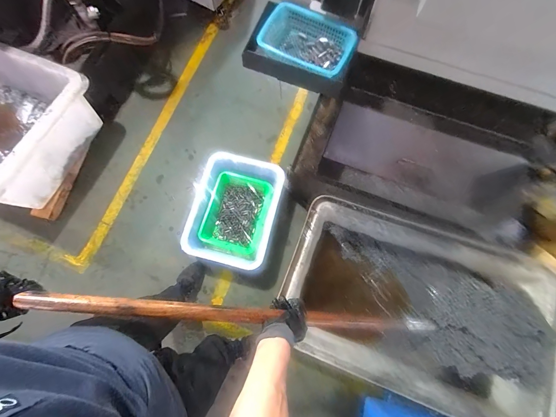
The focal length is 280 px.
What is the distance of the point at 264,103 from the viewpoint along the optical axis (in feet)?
5.126

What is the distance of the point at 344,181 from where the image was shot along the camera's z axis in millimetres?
975

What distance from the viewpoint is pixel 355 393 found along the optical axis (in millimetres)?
1104

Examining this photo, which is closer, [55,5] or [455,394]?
[455,394]

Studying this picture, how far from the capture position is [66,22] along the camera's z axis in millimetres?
1233

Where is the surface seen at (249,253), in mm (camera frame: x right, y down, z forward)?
(-134, 211, 1289)

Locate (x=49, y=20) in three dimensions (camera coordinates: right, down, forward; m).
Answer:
(-0.993, -0.817, 1.201)

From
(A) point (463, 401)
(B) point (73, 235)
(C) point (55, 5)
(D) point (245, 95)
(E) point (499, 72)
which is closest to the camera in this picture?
(E) point (499, 72)

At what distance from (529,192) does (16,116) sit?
7.985 ft

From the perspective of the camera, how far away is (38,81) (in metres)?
1.314

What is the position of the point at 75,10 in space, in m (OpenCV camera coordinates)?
(-0.872, -0.854, 1.195)

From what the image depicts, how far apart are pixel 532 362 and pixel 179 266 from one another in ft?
4.049

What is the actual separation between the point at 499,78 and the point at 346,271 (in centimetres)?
90.7

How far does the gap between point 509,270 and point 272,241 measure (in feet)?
3.145

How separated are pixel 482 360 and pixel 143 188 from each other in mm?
1477

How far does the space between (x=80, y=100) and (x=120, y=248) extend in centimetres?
68.8

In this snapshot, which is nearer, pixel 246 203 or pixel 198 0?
pixel 246 203

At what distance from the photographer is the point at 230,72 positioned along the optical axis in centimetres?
165.8

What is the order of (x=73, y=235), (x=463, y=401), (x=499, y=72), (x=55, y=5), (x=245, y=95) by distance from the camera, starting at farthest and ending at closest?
(x=245, y=95) > (x=73, y=235) > (x=55, y=5) > (x=463, y=401) > (x=499, y=72)

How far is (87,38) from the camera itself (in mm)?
1258

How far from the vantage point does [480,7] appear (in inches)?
20.25

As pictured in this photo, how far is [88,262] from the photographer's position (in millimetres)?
1293

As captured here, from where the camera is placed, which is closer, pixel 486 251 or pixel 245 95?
pixel 486 251
